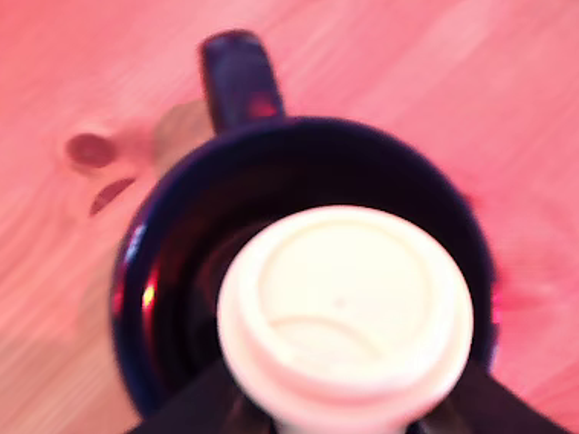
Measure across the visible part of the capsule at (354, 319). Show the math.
True size ~ 3.4 cm
Opposite edges: (252, 399), (444, 251)
Apparent size = sqrt((444 - 252)**2 + (399 - 251)**2) = 242 px
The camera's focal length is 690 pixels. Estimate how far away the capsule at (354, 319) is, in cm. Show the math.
Depth = focal length * true size / apparent size = 690 * 3.4 / 242 = 9.7 cm
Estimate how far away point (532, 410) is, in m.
0.096
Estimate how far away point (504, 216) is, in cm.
25.2
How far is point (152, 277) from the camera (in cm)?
15.1
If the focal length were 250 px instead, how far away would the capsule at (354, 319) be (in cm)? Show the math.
Depth = focal length * true size / apparent size = 250 * 3.4 / 242 = 3.5 cm
